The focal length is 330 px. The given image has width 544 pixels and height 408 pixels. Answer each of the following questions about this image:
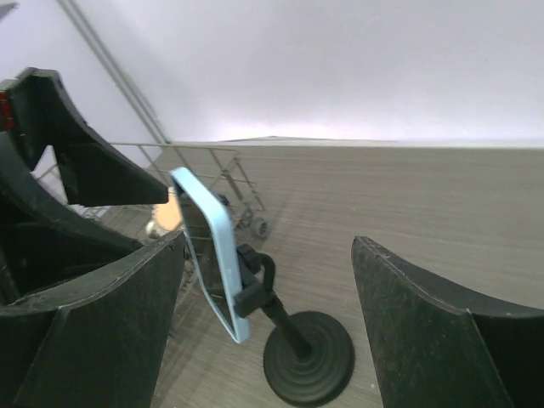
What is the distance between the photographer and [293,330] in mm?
356

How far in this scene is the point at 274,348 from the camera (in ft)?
1.356

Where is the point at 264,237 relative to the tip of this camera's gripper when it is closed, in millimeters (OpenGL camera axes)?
(-12, -41, -426)

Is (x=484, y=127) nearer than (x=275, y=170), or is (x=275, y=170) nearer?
(x=484, y=127)

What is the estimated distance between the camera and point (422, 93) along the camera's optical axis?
1.877 feet

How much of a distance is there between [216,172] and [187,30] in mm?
309

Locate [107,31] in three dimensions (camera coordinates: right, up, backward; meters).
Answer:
(-0.413, 0.428, -0.821)

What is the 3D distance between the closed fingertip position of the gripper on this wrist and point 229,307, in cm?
12.7

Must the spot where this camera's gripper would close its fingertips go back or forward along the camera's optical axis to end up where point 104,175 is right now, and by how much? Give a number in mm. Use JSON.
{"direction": "forward", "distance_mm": 105}

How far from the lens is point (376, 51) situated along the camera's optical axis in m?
0.556

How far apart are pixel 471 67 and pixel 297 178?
0.339m

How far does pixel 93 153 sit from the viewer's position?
0.242m

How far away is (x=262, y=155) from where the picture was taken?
76.2 cm

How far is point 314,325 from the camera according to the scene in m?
0.416

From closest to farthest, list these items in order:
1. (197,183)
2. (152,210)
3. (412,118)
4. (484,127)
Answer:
1. (197,183)
2. (484,127)
3. (412,118)
4. (152,210)

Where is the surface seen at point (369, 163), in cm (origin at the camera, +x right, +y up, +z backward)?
(17.7, 7.4, -61.4)

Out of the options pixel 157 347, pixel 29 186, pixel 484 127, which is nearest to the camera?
pixel 157 347

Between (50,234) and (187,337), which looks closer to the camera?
(50,234)

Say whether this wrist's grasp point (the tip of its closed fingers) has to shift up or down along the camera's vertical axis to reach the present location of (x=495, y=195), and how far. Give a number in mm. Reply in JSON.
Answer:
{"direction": "up", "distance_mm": 29}

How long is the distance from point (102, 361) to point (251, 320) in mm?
412

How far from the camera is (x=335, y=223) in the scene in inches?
21.33

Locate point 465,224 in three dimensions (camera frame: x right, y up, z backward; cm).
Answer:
(26.6, -2.9, -45.7)

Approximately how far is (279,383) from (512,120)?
534 mm

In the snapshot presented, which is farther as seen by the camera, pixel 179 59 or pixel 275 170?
pixel 179 59

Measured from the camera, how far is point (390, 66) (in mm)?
564

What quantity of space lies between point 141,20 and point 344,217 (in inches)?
24.90

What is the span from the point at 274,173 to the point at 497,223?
15.89 inches
